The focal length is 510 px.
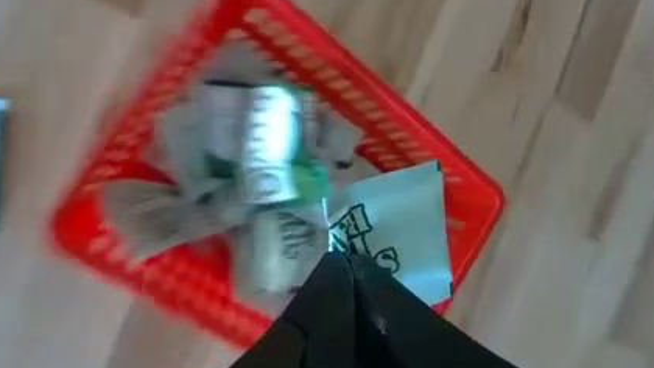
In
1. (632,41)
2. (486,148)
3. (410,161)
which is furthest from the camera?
(632,41)

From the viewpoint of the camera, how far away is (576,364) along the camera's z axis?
34.9 centimetres

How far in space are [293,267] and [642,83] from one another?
0.28 meters

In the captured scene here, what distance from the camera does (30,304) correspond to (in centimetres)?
20.2

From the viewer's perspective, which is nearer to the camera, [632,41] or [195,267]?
[195,267]

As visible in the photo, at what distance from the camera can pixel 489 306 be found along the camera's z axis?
309 millimetres

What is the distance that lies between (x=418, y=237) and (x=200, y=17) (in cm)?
10.8

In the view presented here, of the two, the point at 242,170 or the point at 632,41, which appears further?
the point at 632,41

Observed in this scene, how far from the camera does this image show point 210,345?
0.24 meters

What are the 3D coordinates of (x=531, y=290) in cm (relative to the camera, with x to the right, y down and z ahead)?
(12.9, 6.8, 32.2)

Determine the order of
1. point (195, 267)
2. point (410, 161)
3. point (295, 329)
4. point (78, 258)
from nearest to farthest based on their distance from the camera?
point (295, 329) < point (78, 258) < point (195, 267) < point (410, 161)

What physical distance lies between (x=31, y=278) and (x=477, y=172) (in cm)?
19.3

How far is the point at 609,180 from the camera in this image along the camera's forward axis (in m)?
0.34

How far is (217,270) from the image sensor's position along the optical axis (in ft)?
0.68

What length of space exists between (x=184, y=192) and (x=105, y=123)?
1.88 inches

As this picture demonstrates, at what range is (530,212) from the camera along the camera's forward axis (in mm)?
314

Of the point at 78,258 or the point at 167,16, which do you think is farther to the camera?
the point at 167,16

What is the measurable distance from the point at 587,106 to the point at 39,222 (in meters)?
0.32

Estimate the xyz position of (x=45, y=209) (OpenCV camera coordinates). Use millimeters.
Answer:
(-115, 11, 201)

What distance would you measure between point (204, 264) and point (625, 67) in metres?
0.30

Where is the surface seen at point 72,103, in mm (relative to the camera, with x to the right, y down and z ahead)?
(-104, -33, 202)

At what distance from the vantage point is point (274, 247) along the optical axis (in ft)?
0.68

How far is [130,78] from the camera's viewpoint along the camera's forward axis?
0.21 m
